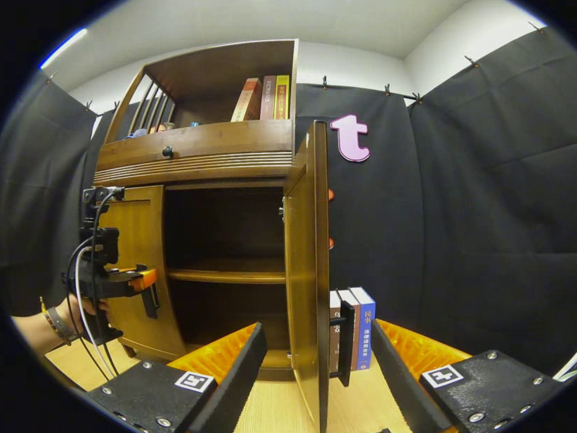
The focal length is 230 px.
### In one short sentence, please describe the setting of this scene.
The scene is an indoor area enclosed by dark hanging curtains, with white walls visible above them.

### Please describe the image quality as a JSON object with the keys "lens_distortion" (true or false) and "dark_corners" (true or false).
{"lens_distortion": true, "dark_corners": true}

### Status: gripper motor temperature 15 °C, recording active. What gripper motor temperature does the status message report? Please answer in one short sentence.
The reported gripper motor temperature is 15 °C.

### I want to know how far the shoe cabinet at pixel column 195, row 158 is from the camera. Measure in millimeters.
488

### How far is the spot at pixel column 235, row 55 from where the picture was taken? Measure in millimeters.
613

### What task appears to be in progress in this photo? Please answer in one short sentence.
Hand-held grippers appear to be being used to open or close a cabinet door.

